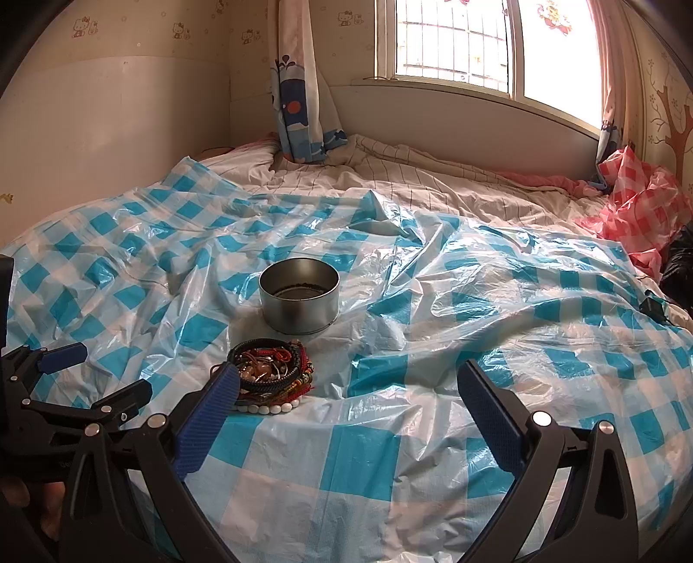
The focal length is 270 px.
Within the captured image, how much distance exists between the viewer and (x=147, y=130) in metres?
0.653

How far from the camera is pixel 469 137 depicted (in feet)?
3.041

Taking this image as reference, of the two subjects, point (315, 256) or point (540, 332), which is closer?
point (540, 332)

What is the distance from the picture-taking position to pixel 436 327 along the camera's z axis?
11.53 inches

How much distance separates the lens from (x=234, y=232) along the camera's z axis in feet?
1.792

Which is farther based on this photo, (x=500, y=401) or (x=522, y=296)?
(x=522, y=296)

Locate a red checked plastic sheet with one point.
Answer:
(636,208)

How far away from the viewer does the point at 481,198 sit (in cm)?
71.2

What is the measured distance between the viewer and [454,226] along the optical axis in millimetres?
556

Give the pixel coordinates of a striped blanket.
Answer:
(411, 182)

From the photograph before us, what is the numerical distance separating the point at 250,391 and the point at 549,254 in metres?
0.636

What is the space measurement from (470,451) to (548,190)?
1164mm

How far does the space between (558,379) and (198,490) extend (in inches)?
12.87

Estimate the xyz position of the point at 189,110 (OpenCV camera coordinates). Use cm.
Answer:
(-70.6, -80.0, 81.9)

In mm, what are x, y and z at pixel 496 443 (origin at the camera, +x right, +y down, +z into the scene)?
(51, 53, 71)

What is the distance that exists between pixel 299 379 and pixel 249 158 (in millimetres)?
872

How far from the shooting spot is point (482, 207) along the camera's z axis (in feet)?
2.295

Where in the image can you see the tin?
[299,294]

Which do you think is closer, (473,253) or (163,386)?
(163,386)

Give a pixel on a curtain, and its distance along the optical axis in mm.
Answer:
[299,86], 813 mm

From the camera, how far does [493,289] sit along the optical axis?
34.1 centimetres
